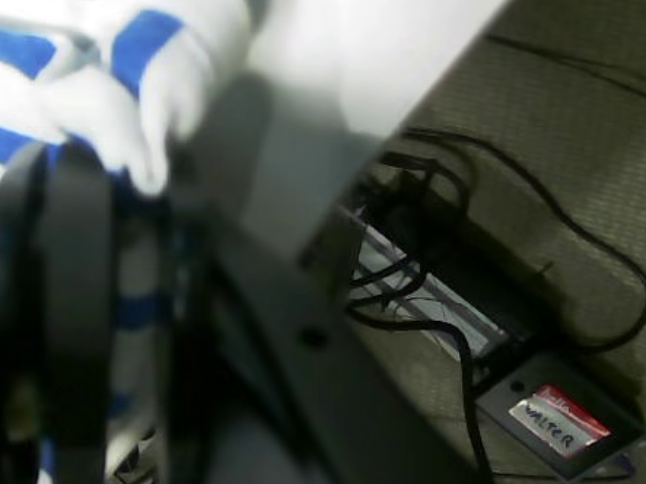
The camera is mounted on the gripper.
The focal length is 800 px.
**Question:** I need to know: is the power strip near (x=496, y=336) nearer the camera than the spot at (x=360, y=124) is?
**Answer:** no

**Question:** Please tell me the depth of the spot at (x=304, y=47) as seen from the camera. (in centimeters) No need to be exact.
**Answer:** Around 14 cm.

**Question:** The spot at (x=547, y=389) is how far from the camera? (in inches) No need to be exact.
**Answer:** Looks like 34 in.

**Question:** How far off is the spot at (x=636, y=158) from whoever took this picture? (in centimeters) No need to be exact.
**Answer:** Looks like 83 cm.

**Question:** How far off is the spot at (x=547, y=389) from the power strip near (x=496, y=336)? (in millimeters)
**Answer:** Best guess: 69 mm.

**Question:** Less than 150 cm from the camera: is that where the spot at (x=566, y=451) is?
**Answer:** yes

